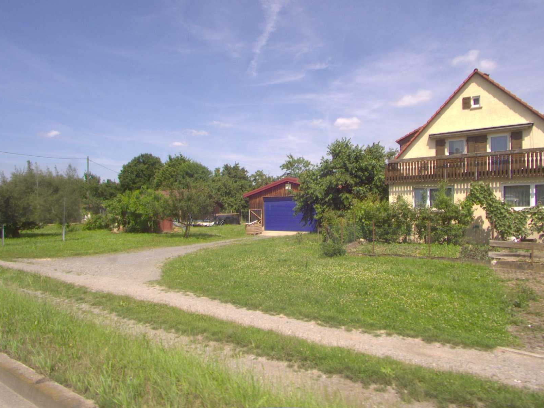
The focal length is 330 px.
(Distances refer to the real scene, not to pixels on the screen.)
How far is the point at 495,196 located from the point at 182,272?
15.0 metres

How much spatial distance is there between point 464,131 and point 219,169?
5780 centimetres

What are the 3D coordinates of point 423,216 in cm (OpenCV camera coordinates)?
(749, 61, 1636)

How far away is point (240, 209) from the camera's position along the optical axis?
168 feet

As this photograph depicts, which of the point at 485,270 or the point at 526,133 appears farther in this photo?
the point at 526,133

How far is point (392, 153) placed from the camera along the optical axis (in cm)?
2799

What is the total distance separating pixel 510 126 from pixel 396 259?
12.0 meters

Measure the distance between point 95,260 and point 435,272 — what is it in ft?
41.9

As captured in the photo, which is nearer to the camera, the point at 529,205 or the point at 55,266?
the point at 55,266

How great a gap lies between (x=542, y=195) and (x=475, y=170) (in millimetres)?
3163

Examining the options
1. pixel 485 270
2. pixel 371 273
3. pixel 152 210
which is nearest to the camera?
pixel 371 273

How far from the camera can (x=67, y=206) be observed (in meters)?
20.7

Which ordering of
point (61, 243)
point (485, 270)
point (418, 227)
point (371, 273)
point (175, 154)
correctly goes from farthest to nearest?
1. point (175, 154)
2. point (61, 243)
3. point (418, 227)
4. point (485, 270)
5. point (371, 273)

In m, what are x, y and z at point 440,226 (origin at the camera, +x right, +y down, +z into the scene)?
(8.28, 1.06, 16.17)

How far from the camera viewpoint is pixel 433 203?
18.2m

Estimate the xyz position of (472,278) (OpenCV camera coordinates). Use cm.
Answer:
(518, 186, 847)

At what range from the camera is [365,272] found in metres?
9.64

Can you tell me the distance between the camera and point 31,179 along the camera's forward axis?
19.2 meters

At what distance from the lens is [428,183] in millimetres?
18144

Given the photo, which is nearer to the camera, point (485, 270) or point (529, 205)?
point (485, 270)

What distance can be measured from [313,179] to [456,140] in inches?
389

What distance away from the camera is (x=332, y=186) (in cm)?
2320

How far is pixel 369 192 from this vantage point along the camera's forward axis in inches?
951
